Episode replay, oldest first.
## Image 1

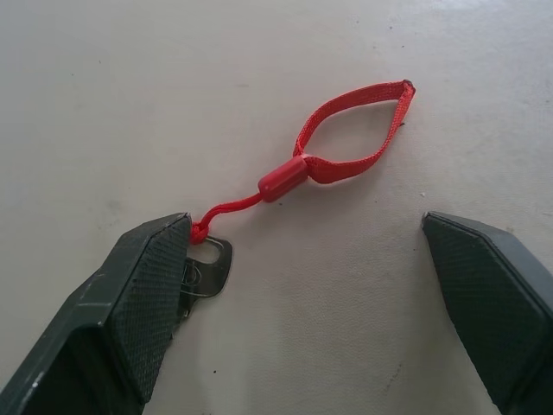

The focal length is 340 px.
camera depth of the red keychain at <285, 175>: 3.9 inches
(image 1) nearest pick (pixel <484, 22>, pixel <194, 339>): Pixel <194, 339>
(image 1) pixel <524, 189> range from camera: 4.1 inches
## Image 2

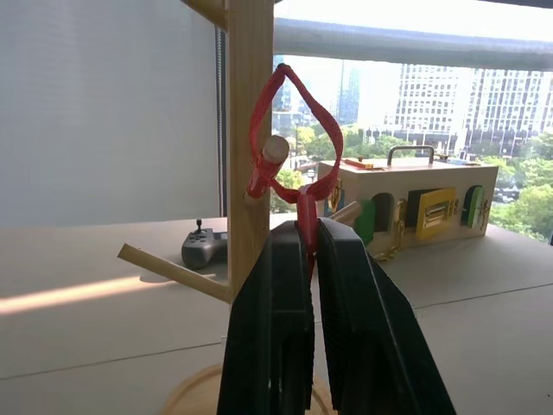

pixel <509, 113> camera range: 49.0 inches
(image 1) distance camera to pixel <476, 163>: 4.3 inches
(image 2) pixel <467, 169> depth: 21.5 inches
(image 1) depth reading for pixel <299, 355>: 3.6 inches
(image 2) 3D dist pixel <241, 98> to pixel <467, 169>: 19.8 inches
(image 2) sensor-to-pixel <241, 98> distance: 6.4 inches
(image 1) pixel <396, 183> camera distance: 4.3 inches
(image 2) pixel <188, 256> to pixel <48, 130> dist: 22.1 inches
